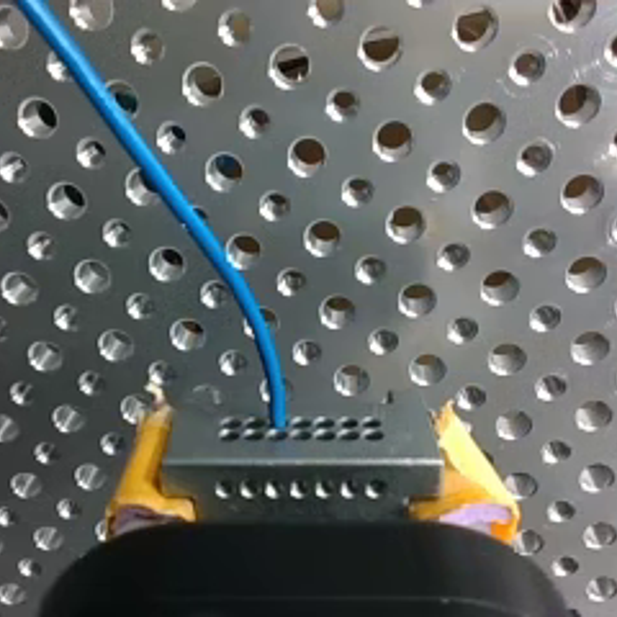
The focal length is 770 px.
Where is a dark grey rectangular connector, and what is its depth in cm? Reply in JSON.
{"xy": [340, 469], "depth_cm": 11.9}
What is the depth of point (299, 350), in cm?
20.4
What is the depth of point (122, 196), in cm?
18.8
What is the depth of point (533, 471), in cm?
21.3
